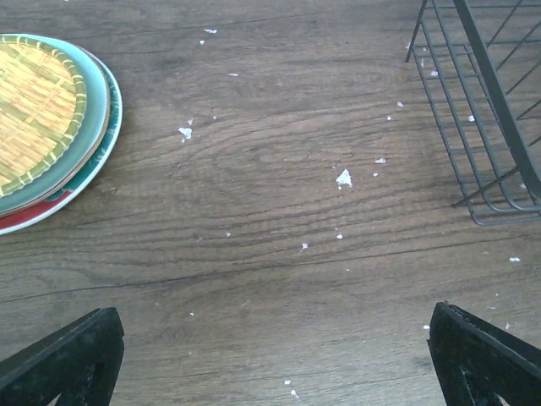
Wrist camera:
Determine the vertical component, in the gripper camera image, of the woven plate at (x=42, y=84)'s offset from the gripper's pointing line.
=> 0.046 m up
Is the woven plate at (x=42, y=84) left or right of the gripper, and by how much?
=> 0.216 m to the left
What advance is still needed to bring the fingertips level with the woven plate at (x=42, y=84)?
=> 0.253 m
